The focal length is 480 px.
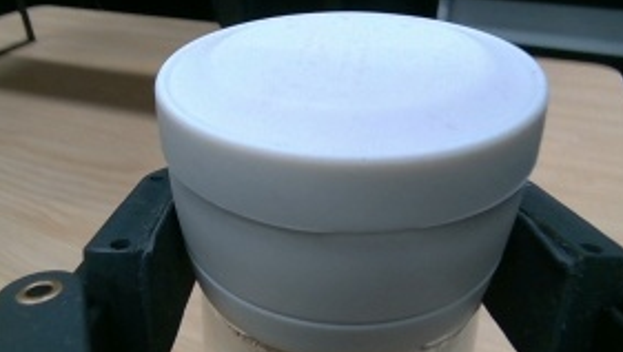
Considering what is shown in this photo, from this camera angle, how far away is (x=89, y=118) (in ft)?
1.17

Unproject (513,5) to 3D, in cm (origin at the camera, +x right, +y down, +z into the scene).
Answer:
(64.2, -54.6, 154.9)

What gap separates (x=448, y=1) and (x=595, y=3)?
434mm

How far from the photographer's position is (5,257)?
238 millimetres

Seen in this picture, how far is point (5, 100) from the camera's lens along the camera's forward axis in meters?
0.38

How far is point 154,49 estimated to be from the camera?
480mm

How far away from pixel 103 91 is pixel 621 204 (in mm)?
376

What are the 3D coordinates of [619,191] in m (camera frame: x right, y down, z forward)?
(0.174, 0.009, 0.279)

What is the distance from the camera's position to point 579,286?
0.07 metres

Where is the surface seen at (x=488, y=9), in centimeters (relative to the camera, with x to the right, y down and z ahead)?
(57.7, -54.4, 158.2)

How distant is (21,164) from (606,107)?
0.42 metres

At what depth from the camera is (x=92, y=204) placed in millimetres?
277

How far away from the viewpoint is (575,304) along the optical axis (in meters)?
0.07

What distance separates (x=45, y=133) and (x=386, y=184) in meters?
0.35

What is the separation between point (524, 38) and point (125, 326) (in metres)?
1.72

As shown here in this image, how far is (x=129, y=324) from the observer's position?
6.8 cm

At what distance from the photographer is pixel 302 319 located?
0.07 meters

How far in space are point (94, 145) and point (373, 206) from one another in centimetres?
31.6
